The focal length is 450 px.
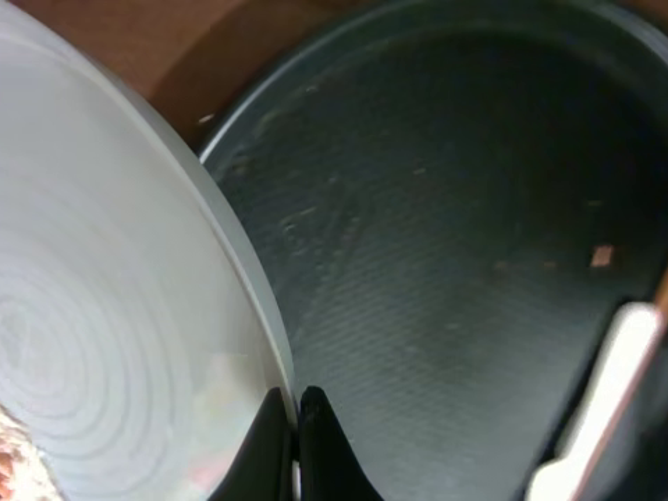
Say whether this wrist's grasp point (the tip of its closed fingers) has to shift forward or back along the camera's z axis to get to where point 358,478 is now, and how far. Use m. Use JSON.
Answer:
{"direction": "back", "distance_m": 0.035}

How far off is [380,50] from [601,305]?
195 millimetres

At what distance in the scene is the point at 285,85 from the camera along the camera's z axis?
0.648 feet

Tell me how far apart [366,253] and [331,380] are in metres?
0.067

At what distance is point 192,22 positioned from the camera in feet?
0.608

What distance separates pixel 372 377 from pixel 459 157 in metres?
0.120

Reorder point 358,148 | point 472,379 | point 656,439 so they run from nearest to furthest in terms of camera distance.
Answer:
point 358,148 < point 472,379 < point 656,439

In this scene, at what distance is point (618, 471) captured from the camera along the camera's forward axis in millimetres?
305

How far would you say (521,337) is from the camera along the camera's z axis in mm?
261

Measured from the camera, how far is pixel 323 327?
22.3 centimetres

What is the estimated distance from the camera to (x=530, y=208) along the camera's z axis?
0.811 feet

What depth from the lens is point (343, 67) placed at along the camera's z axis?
0.203 m

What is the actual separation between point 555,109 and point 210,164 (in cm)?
17.7

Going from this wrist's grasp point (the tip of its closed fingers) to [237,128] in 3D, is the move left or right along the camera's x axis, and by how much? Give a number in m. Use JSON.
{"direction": "left", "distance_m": 0.034}

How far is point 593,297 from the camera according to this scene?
0.891ft

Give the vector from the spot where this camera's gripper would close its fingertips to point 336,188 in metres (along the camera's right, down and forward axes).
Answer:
(0.009, -0.063, 0.117)

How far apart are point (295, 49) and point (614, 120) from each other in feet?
0.575

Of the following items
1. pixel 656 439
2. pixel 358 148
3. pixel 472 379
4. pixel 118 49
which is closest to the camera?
pixel 118 49

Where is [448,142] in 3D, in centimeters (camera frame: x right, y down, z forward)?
(5.5, -5.2, 22.5)

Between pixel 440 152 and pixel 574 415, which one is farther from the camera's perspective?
pixel 574 415

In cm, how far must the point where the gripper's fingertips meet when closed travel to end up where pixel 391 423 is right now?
16.7

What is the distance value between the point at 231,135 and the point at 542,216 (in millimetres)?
168

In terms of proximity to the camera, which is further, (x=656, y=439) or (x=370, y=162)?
(x=656, y=439)

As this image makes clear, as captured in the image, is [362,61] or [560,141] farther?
[560,141]

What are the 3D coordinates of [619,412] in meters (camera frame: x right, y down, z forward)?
(0.177, 0.101, 0.291)

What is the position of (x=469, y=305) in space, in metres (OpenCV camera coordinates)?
(0.072, 0.029, 0.247)

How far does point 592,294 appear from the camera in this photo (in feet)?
0.890
